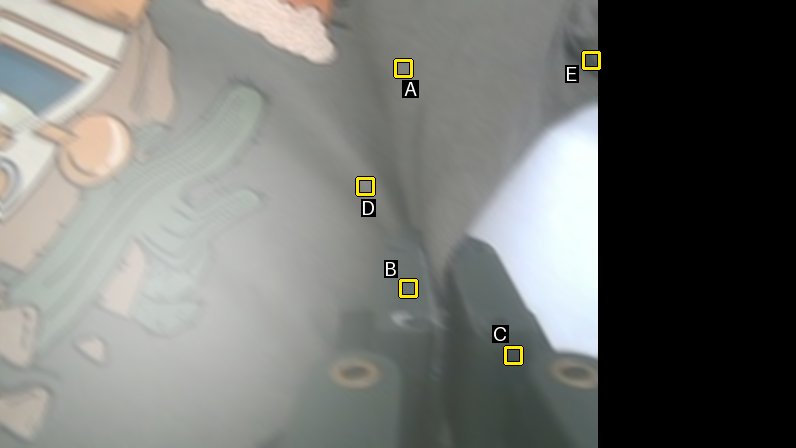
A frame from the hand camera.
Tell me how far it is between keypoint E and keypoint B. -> Around 8.5 centimeters.
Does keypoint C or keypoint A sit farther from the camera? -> Keypoint A.
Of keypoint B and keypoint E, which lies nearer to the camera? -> Keypoint B.
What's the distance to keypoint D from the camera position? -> Around 12.3 centimeters.
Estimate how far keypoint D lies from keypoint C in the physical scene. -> Around 5.9 centimeters.
